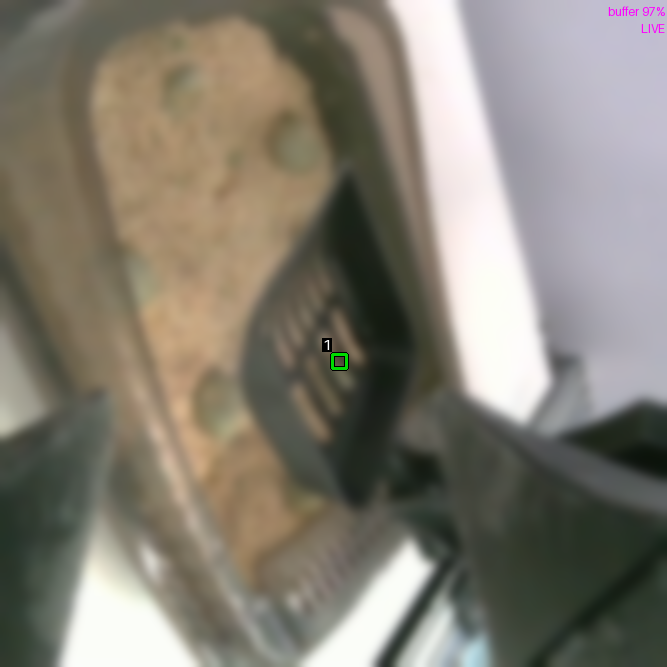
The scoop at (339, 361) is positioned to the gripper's right.
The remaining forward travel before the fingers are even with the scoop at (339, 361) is seven centimetres.
